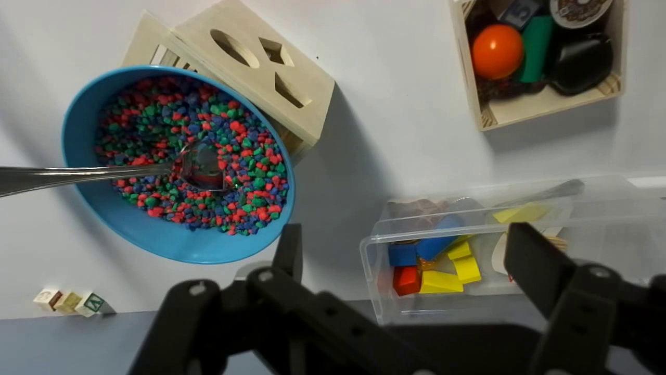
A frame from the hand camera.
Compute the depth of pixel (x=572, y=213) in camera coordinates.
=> The depth is 0.420 meters.
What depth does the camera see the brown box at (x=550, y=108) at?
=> It's roughly 0.378 meters from the lens.
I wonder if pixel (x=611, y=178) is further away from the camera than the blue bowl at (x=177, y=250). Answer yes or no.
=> yes
